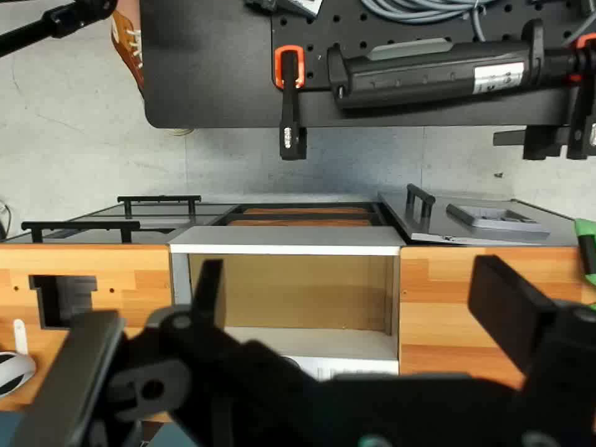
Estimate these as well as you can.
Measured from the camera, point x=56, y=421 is 0.08 meters away.
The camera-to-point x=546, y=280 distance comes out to 0.61 meters.
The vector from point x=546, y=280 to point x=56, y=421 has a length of 0.65 meters.
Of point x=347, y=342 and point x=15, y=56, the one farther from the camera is point x=15, y=56.
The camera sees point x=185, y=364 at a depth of 0.10 meters.
